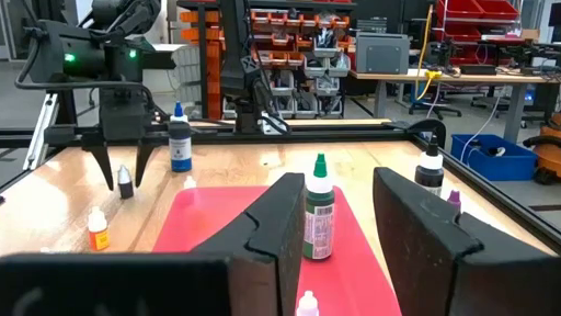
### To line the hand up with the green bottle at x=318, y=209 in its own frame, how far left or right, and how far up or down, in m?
right 0.002 / down 0.164

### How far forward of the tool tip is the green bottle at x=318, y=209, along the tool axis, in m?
0.221

